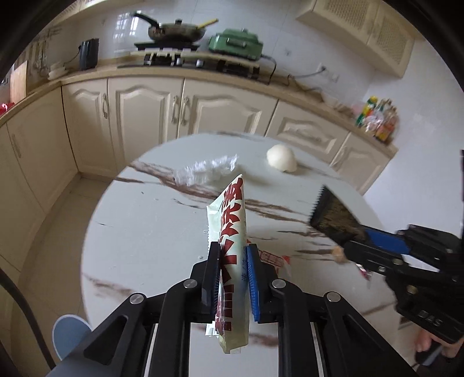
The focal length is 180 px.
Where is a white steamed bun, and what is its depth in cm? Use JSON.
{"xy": [281, 158], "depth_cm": 32.8}
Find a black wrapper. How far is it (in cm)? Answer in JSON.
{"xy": [333, 215], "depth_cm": 12.9}
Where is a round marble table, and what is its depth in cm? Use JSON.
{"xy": [139, 232], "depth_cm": 19.3}
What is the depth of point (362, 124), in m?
0.811
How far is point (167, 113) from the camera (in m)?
0.692
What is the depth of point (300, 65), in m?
0.885
